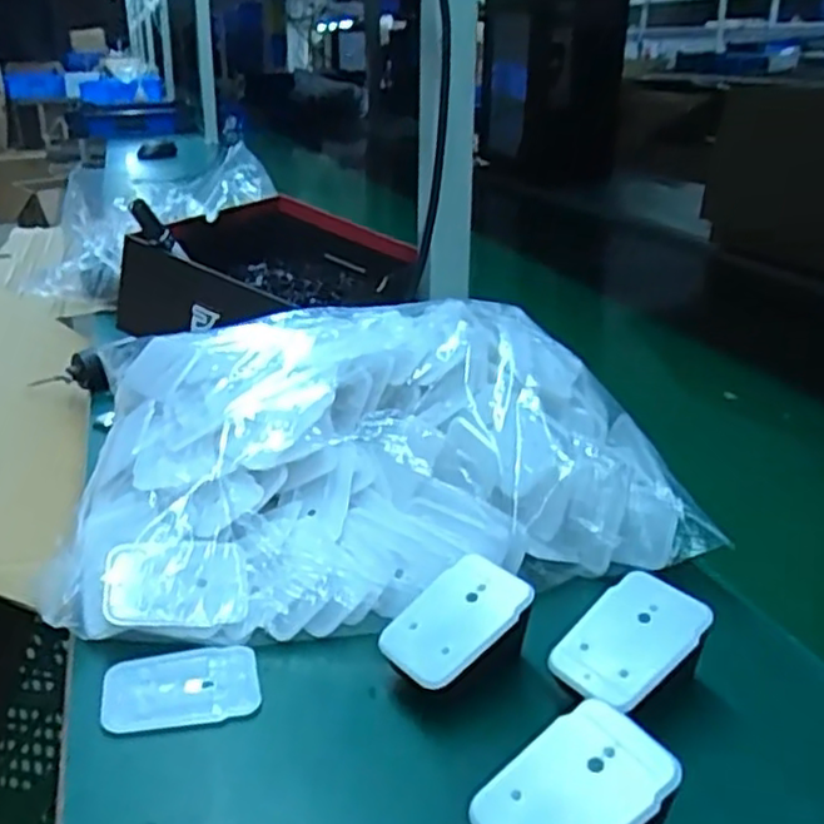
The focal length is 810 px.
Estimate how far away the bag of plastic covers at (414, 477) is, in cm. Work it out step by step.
Edges: (39, 612), (690, 494)
Actual size ≈ 42.3 cm
Size in pixels = √((690 - 39)² + (612 - 494)²) = 662 px
Depth = focal length × actual size / size in pixels = 810 × 42.3 / 662 = 51.8 cm
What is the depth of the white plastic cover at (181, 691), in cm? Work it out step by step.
Edges: (100, 704), (260, 682)
Actual size ≈ 7.6 cm
Size in pixels = √((260 - 100)² + (704 - 682)²) = 162 px
Depth = focal length × actual size / size in pixels = 810 × 7.6 / 162 = 38.0 cm
